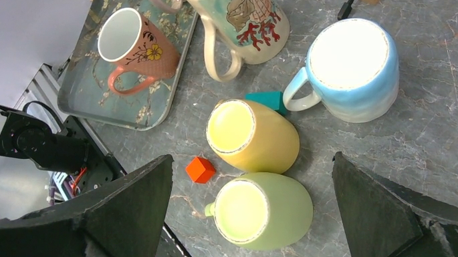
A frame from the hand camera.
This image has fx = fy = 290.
To protect a centred gripper from the blue-grey mug seen at x=350, y=70, on which side should a bumper pad go, right or left? Right
If the camera's far clipping plane were pulled steadily inward, which of the small wooden block seen at x=200, y=170 or the blue-grey mug seen at x=350, y=70 would get clipped first? The small wooden block
A caption banner slides in from one edge of the photo. From which edge, bottom or top, must it come to cover the blue-grey mug seen at x=350, y=70 before the yellow mug seen at x=251, y=135? Top
To slide the yellow mug seen at x=251, y=135 away from the blue-grey mug seen at x=350, y=70, which way should I push it, left or right, from the camera's view? Left
Using a camera frame where z increases straight out from the lens, is the z value of the small wooden block seen at x=200, y=170 smaller than that of the blue-grey mug seen at x=350, y=70? No
